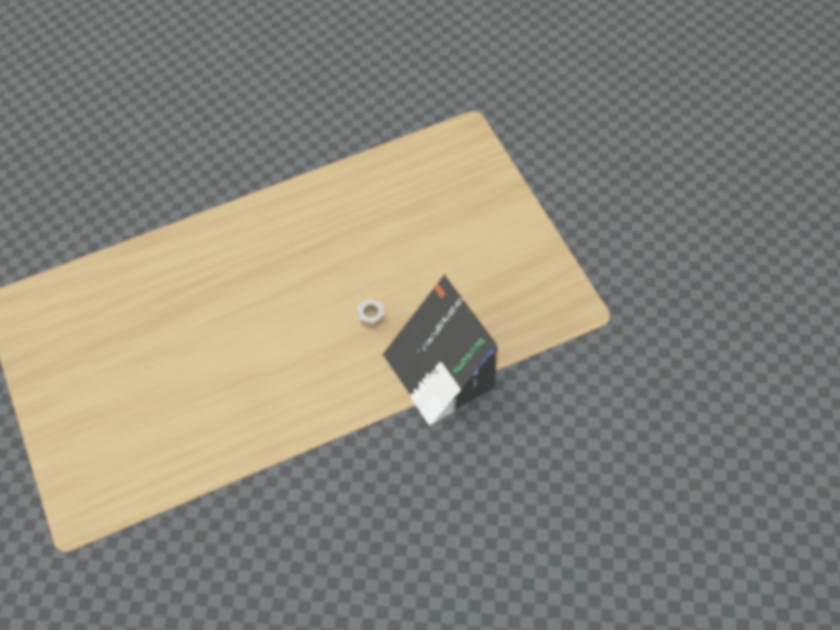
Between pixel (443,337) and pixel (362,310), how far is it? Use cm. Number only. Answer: 8.2
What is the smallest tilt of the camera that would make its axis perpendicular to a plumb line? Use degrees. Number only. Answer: 59
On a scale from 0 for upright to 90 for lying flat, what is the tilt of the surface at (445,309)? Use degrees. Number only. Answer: 41
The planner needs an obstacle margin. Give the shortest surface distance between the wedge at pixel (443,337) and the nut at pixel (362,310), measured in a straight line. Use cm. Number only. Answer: 2.2
